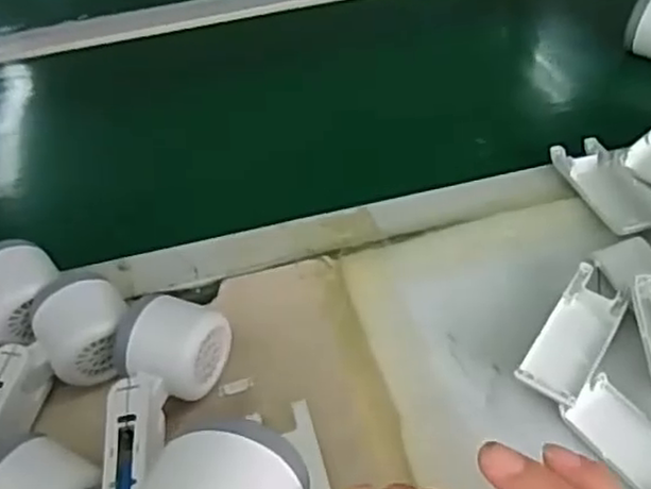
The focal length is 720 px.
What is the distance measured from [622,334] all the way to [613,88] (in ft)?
1.000

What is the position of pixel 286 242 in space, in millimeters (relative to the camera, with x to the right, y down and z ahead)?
(-29, -1, 542)

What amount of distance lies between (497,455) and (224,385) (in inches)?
10.07

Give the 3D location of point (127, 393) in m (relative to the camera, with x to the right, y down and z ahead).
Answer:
(-0.115, 0.087, 0.424)

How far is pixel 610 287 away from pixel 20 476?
1.234ft

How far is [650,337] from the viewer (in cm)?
43.8

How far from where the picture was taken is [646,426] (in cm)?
42.2

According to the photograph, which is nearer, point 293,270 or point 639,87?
point 293,270

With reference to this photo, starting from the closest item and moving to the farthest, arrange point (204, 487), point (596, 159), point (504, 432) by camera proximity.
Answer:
point (204, 487) < point (504, 432) < point (596, 159)

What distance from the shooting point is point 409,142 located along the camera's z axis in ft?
2.334

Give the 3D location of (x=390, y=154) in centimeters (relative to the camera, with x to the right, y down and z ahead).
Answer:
(6.3, -8.8, 70.6)

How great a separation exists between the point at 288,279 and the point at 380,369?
3.84 inches

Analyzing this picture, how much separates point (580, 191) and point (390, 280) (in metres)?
0.162

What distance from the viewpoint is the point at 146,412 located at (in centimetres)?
41.8

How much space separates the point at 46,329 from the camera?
0.461 meters

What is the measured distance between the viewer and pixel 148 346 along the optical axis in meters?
0.450

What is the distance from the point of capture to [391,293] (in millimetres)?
494

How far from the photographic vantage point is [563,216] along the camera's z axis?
0.522 metres

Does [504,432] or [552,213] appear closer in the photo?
[504,432]

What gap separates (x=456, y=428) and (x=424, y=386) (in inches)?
1.32

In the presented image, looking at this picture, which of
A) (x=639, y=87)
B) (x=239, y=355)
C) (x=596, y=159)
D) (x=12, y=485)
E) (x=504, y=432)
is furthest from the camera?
(x=639, y=87)

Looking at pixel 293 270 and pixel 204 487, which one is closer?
pixel 204 487

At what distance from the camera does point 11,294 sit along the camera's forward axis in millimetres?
475
